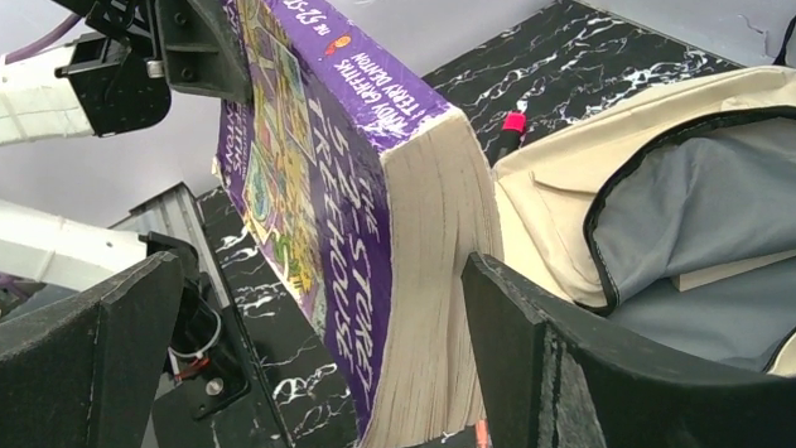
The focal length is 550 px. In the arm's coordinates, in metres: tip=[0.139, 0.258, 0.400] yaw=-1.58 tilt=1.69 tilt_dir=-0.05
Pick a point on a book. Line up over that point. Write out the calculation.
Book: pixel (352, 165)
Spot straight below the gripper: (359, 335)
Gap right in the picture ≈ 0.015 m
Gap up in the picture ≈ 0.017 m
Picture right, in the arm's axes = (cos(yaw), sin(yaw)) = (cos(-1.58), sin(-1.58)) = (-0.009, -1.000)
Picture up, in the arm's axes = (-sin(yaw), cos(yaw)) = (1.000, -0.009)
Move = gap right · picture right + gap up · picture up = 0.015 · (-0.009, -1.000) + 0.017 · (1.000, -0.009) = (0.017, -0.015) m
New position = tip + move = (0.139, 0.258) + (0.017, -0.015) = (0.156, 0.243) m
Distance to move = √(0.017² + (-0.015)²) = 0.023 m
Already lined up (within 0.02 m)? 0.023 ≥ 0.02, so no
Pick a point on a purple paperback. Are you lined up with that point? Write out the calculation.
Purple paperback: pixel (341, 105)
Spot straight below the gripper: (359, 335)
Gap right in the picture ≈ 0.017 m (as if seen from straight overhead; perspective puts the point's pixel left of the landing spot)
Gap up in the picture ≈ 0.022 m
Picture right, in the arm's axes = (cos(yaw), sin(yaw)) = (cos(-1.58), sin(-1.58)) = (-0.009, -1.000)
Picture up, in the arm's axes = (-sin(yaw), cos(yaw)) = (1.000, -0.009)
Move = gap right · picture right + gap up · picture up = 0.017 · (-0.009, -1.000) + 0.022 · (1.000, -0.009) = (0.022, -0.017) m
New position = tip + move = (0.139, 0.258) + (0.022, -0.017) = (0.161, 0.241) m
Distance to move = √(0.022² + (-0.017)²) = 0.028 m
Lined up (within 0.02 m)? 0.028 ≥ 0.02, so no
